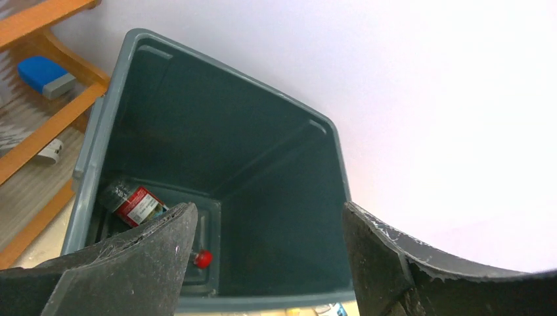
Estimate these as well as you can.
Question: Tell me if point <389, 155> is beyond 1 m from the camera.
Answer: No

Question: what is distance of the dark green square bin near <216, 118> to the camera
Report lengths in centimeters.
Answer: That's 41.6 cm.

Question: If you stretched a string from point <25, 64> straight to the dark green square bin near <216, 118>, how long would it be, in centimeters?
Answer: It's about 25.5 cm.

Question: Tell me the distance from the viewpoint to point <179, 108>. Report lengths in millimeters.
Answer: Somewhere near 385 mm.

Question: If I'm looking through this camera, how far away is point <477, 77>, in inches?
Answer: Point <477, 77> sits about 16.1 in away.

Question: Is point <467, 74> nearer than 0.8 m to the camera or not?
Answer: Yes

